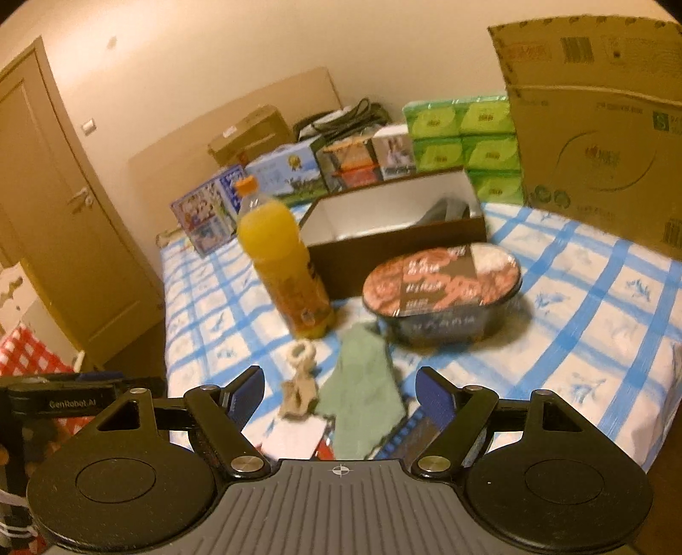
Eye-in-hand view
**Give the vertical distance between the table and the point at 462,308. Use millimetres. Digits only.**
77

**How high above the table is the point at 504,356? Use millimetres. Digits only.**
0

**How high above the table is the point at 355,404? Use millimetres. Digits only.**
44

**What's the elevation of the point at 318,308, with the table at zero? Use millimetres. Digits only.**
43

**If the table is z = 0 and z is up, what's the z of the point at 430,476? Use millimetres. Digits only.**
276

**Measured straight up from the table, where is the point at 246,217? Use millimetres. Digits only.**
220

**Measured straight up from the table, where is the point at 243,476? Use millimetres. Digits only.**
289

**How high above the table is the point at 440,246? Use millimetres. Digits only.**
78

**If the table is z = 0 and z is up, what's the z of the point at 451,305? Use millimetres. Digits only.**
84

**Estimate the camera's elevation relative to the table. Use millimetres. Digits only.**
340

